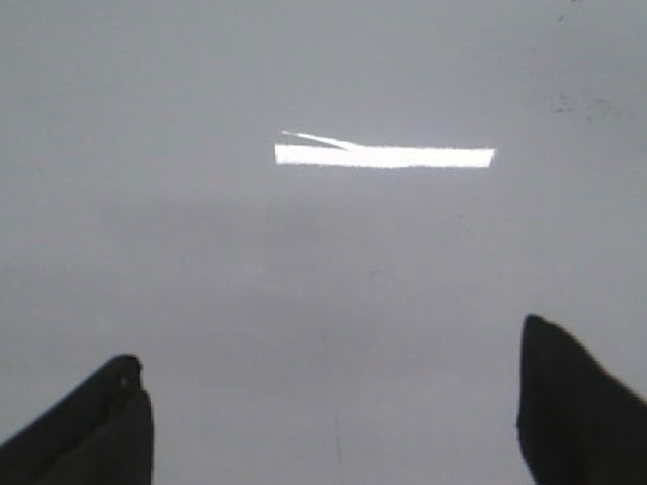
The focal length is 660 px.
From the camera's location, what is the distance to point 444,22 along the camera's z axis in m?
0.343

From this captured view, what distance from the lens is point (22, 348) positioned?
14.28 inches

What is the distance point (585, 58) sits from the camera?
1.137ft

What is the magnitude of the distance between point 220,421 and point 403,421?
100 mm

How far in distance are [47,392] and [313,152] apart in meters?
0.194

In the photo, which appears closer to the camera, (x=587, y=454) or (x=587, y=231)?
(x=587, y=454)

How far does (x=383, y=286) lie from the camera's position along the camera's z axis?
1.170 feet

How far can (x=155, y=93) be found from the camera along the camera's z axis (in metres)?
0.344

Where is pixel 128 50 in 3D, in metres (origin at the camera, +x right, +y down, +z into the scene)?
(-0.101, -0.099, 0.341)

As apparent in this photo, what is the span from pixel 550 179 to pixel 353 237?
0.358 feet

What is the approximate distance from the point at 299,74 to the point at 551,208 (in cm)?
15.1

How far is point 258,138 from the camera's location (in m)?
0.347

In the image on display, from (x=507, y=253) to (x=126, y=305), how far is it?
20.6 cm

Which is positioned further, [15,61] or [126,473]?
[15,61]

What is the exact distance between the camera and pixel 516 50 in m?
0.345

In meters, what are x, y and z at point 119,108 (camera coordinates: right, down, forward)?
(-0.106, -0.070, 0.345)

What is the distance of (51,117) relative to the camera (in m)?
0.345

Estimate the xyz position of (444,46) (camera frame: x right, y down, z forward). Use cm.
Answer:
(6.3, -10.3, 34.4)

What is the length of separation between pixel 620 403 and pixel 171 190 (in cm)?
28.9

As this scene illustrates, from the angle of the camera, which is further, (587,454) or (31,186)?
(31,186)

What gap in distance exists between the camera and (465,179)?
35.2 centimetres
